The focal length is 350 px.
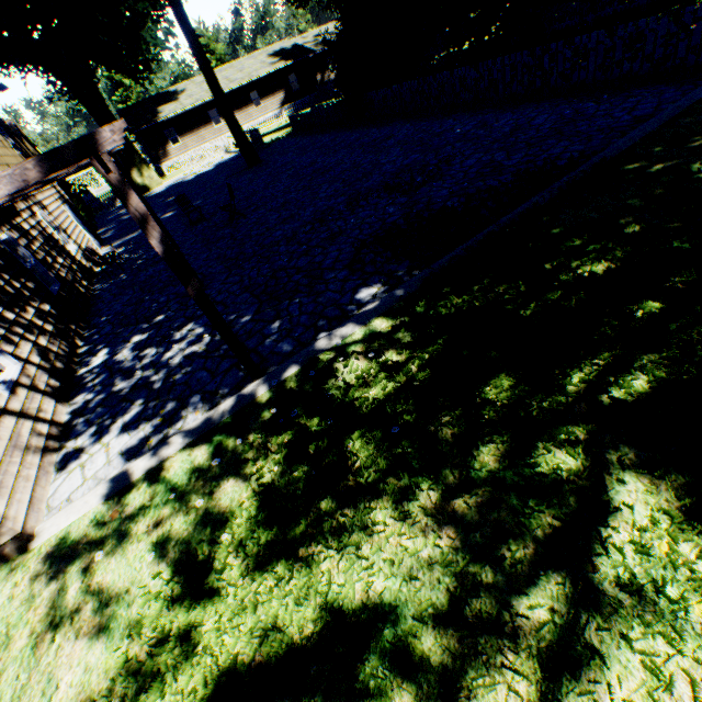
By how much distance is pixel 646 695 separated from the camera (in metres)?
1.85

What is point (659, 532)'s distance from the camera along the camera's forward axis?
232cm

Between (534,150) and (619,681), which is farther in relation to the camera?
(534,150)

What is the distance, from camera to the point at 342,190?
1082cm

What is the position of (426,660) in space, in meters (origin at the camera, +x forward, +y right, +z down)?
(2.24, 0.48, 1.98)

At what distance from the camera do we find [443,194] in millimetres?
7848

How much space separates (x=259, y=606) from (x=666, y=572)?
2840 mm

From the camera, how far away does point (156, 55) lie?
101ft

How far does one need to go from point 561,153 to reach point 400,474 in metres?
7.83

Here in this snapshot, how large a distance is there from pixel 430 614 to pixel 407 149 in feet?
42.0

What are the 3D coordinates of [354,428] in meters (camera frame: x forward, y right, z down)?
(3.79, 0.04, 0.84)

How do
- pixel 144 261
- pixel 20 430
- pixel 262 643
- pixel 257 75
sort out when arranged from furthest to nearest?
pixel 257 75 → pixel 144 261 → pixel 20 430 → pixel 262 643

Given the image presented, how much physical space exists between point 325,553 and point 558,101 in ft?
42.6

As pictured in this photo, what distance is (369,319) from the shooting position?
17.1 ft

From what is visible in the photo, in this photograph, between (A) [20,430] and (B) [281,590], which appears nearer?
(B) [281,590]

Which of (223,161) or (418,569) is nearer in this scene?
(418,569)

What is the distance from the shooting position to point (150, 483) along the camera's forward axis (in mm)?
4242

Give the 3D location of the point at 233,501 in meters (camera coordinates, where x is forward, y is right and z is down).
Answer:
(3.64, -1.22, 1.56)

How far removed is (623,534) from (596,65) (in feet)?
40.5

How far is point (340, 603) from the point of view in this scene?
263 centimetres

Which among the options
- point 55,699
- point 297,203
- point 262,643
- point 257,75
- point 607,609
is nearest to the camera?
point 607,609

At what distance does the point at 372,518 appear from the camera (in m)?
2.99

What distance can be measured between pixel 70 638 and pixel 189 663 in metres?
1.39
